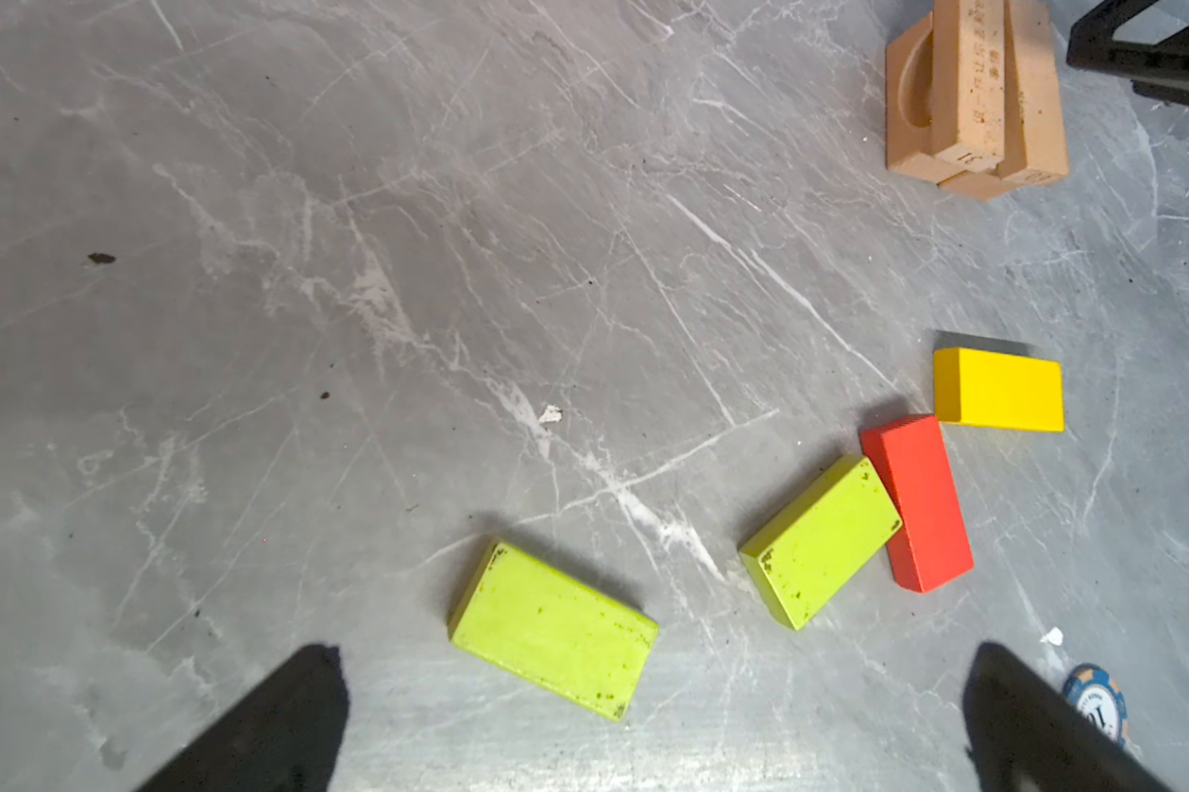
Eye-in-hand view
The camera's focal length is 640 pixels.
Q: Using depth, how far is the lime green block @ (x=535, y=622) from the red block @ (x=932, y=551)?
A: 15.7 cm
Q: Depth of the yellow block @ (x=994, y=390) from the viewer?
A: 27.5 cm
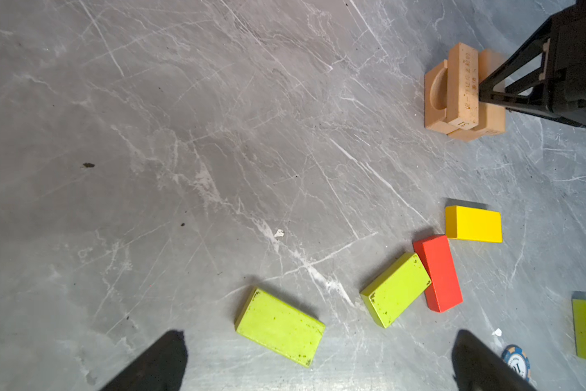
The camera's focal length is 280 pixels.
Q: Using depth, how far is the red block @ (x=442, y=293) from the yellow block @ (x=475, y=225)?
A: 7.5 cm
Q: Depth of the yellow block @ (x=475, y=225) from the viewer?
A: 27.5 cm
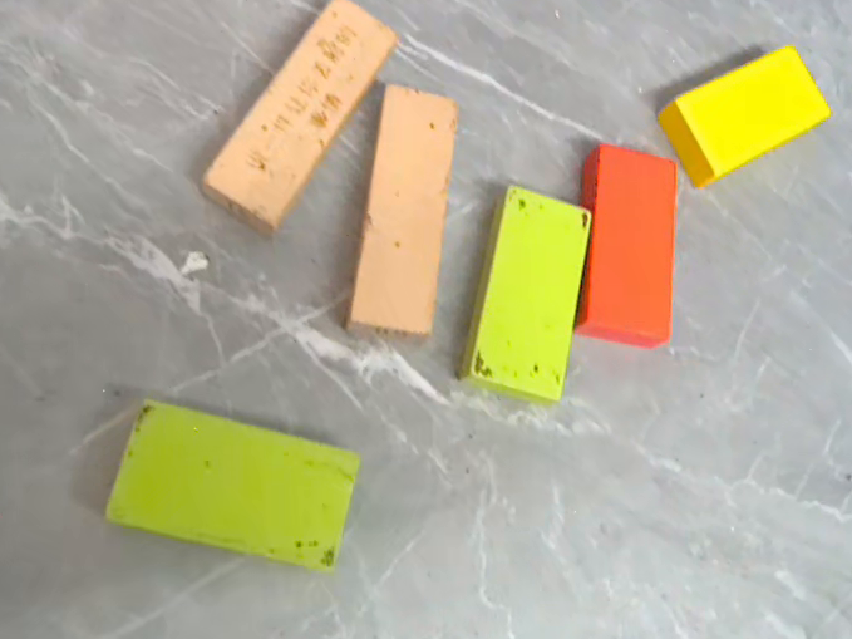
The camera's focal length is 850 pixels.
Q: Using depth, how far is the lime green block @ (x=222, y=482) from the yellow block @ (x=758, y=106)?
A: 21.7 cm
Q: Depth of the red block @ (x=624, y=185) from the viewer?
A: 28.8 cm
